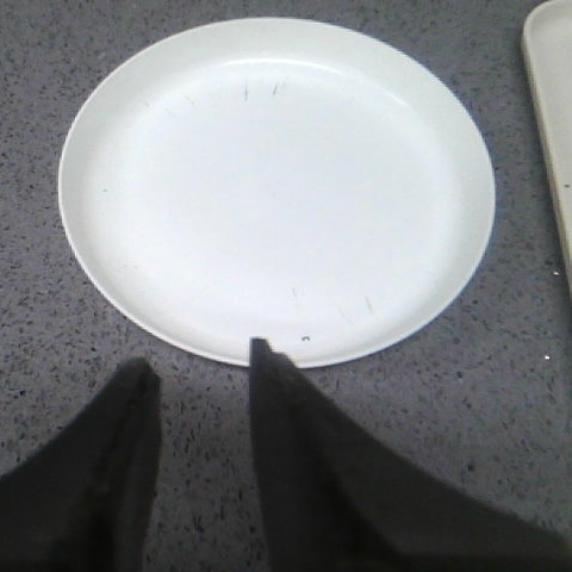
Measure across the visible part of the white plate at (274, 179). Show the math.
Physical size ≈ 18.1 cm
Edges: (58, 183), (494, 200)
Size in the image = √((494 - 58)² + (200 - 183)²) = 436 px
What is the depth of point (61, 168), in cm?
25.5
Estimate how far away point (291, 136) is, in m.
0.28
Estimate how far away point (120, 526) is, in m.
0.08
